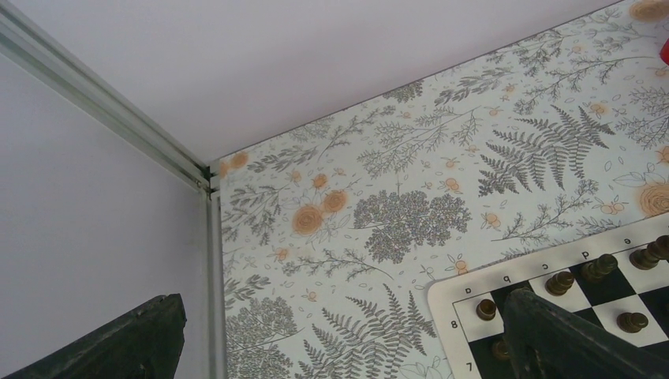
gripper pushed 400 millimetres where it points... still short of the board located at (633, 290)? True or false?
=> false
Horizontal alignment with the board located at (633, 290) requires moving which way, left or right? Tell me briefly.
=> Right, that's it.
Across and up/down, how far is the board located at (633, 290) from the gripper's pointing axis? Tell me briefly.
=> You'd move 254 millimetres to the right and 132 millimetres down.
